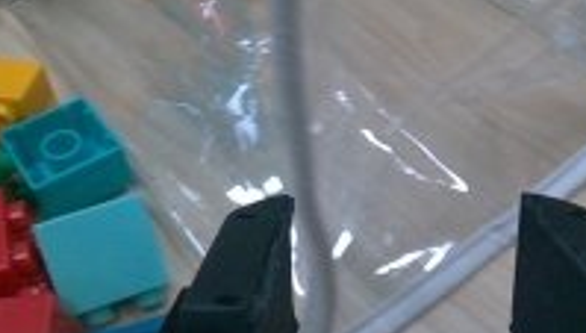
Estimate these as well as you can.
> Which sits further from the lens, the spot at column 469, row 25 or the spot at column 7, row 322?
spot at column 469, row 25
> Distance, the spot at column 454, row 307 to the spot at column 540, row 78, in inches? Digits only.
5.0
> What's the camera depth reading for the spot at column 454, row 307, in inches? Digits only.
8.0
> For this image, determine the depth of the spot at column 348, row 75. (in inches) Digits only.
11.0
